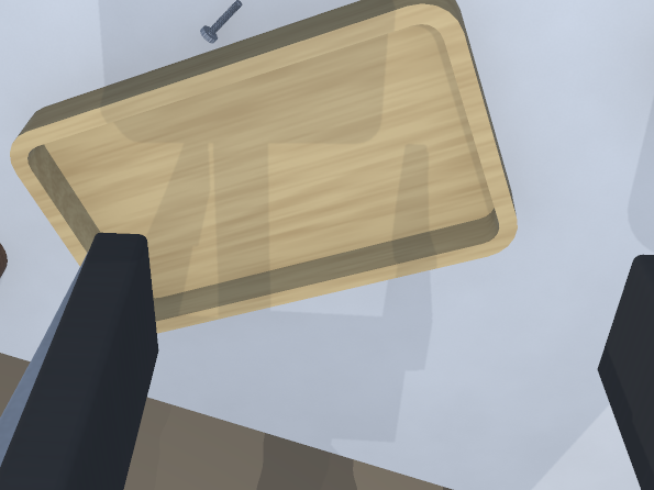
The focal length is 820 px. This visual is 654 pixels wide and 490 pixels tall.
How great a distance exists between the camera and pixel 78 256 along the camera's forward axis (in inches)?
14.50

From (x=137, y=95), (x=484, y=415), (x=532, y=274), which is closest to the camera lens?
(x=137, y=95)

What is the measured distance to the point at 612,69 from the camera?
0.32 metres

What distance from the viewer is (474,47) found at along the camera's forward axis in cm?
31.8

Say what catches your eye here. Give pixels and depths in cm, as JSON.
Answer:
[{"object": "bolt", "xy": [212, 31], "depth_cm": 31.5}, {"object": "tray", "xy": [285, 160], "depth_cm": 35.1}]

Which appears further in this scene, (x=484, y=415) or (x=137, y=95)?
(x=484, y=415)

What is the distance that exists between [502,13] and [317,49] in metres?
0.07

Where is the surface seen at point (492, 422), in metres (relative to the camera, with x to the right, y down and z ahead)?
(0.089, 0.096, 0.447)

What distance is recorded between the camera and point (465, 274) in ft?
1.27

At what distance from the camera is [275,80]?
1.077 ft

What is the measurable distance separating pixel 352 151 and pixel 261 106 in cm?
4.3

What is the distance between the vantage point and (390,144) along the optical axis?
343mm

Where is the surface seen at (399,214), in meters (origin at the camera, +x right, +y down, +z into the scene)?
(0.032, -0.013, 0.364)

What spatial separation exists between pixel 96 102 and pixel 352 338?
173 mm

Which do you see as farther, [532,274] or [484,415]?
[484,415]

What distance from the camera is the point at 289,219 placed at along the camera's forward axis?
0.37 meters

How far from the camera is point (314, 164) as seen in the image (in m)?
0.35

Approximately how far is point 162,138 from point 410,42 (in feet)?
0.37
